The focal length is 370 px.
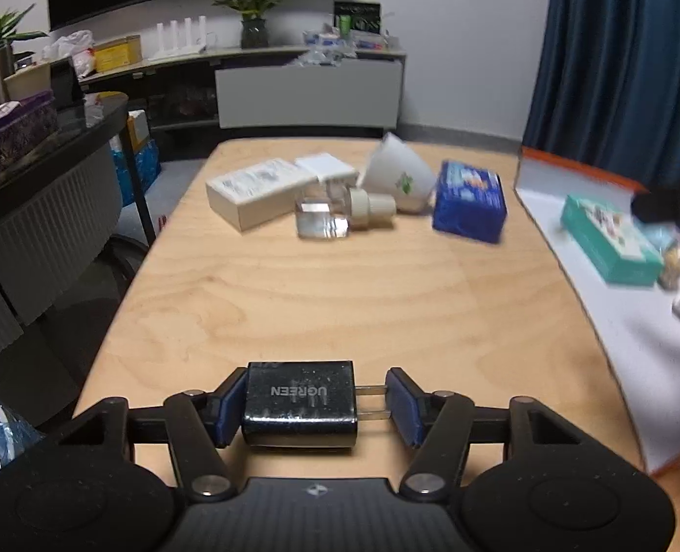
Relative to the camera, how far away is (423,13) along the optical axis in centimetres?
124.2

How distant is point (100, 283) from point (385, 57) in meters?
1.108

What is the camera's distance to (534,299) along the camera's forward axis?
0.226 metres

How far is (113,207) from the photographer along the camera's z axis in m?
0.524

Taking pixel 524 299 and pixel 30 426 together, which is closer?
pixel 524 299

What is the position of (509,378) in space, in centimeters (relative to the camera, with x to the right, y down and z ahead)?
(9.2, 5.4, 17.6)

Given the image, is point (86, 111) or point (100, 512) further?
point (86, 111)

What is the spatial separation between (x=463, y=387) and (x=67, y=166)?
0.432 meters

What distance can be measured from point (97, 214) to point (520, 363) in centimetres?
56.5

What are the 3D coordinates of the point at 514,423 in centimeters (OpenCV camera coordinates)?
(4.4, 3.6, 7.9)

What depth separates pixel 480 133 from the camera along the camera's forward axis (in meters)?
1.623

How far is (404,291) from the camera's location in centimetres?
22.4

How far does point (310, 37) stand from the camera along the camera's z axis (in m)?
1.138

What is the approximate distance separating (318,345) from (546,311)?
0.154 m

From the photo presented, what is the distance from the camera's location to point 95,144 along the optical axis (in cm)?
35.5

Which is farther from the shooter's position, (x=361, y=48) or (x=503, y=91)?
(x=503, y=91)

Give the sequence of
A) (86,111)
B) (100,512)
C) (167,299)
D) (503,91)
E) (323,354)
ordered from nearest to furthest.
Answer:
1. (100,512)
2. (323,354)
3. (167,299)
4. (86,111)
5. (503,91)

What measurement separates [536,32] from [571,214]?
5.269ft

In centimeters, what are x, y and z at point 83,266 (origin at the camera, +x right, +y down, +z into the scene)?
(-37.0, -1.8, 43.5)

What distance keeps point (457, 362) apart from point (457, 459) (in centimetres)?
12.2

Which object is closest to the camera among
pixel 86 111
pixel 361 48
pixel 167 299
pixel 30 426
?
pixel 167 299

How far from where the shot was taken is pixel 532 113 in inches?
54.12

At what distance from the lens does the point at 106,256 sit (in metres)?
0.808
